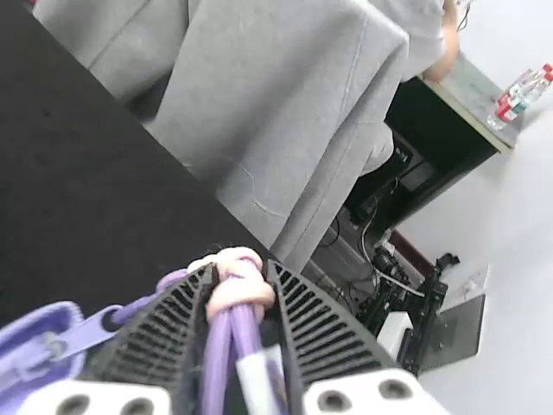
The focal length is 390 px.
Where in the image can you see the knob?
(234,290)

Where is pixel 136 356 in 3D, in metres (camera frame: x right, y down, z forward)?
(-0.029, 0.033, 0.086)

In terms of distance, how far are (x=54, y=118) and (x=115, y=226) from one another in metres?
0.14

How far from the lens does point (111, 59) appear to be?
51.8 cm

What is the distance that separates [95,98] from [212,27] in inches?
6.41

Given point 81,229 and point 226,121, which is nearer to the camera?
point 81,229

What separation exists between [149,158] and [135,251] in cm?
11.9

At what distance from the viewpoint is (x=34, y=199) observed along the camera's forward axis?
35.7 cm

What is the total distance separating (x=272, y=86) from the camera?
49.4 centimetres

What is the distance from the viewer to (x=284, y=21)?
1.471ft

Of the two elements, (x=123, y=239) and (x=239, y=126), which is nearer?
(x=123, y=239)

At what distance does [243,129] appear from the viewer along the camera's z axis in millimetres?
538

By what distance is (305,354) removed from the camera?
0.294ft

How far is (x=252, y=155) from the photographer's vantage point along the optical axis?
0.57m

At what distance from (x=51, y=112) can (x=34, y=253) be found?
16.5 cm

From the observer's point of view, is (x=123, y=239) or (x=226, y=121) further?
(x=226, y=121)

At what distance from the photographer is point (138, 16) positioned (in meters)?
0.49

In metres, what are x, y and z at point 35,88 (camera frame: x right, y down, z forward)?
(-0.253, -0.124, 0.423)
